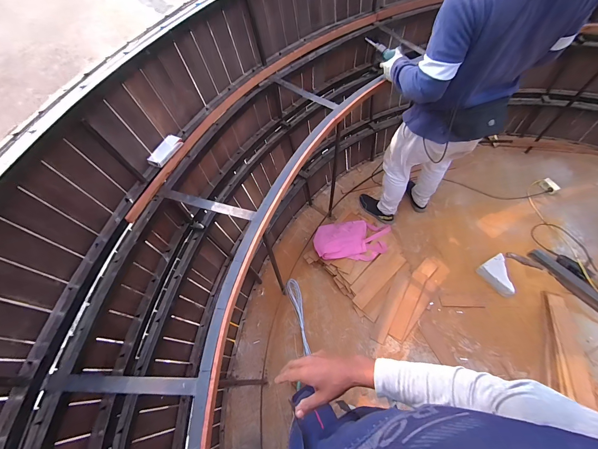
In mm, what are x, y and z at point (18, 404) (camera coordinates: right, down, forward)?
(-616, 395, 590)

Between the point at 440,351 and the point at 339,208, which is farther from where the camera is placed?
the point at 339,208

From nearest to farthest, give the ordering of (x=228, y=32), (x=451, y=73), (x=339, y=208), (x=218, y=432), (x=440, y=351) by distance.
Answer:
(x=451, y=73) → (x=228, y=32) → (x=218, y=432) → (x=440, y=351) → (x=339, y=208)

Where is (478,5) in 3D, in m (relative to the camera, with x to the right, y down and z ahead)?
(0.438, -0.534, 0.656)

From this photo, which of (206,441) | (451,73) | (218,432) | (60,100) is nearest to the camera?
(206,441)

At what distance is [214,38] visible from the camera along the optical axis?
0.977 metres

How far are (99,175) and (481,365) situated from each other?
1.830 meters

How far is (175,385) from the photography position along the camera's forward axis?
622 millimetres

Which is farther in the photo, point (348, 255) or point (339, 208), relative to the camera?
point (339, 208)

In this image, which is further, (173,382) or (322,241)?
(322,241)

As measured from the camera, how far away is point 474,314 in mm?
1442

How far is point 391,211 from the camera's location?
1600 millimetres

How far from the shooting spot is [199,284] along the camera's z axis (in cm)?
115.7

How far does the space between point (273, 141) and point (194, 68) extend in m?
0.477

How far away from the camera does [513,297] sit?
56.93 inches

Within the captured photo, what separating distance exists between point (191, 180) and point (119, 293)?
0.470 metres

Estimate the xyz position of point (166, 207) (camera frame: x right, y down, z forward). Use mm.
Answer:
(-477, -62, 968)

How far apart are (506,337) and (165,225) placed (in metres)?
1.712

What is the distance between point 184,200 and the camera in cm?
88.2

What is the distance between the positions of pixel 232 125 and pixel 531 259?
1.837 m

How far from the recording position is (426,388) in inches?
17.20

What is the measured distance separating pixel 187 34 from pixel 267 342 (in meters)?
1.352

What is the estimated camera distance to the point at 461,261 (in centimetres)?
160.7
